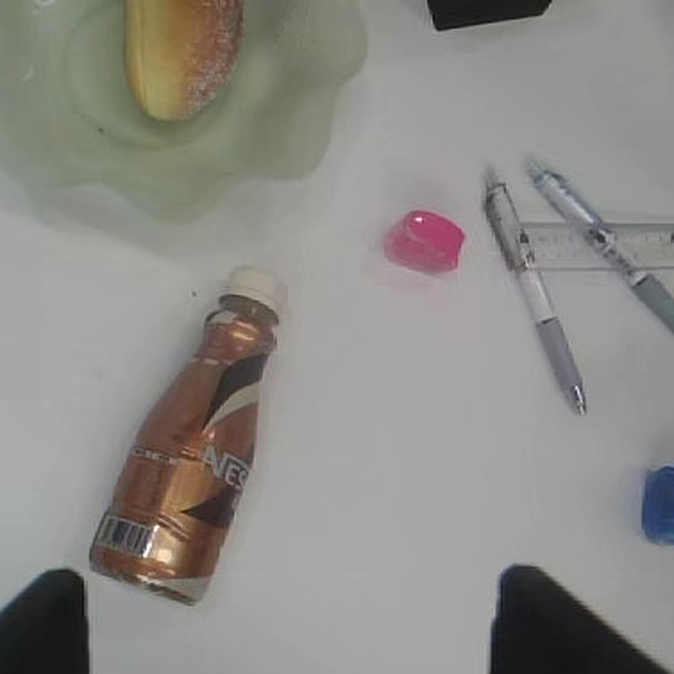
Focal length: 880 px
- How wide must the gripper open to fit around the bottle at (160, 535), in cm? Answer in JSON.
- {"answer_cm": 5.2}
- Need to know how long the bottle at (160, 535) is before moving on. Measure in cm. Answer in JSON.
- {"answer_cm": 16.5}
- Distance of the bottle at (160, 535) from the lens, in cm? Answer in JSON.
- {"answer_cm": 39.1}
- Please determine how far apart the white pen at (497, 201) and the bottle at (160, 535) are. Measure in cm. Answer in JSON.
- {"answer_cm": 27.3}
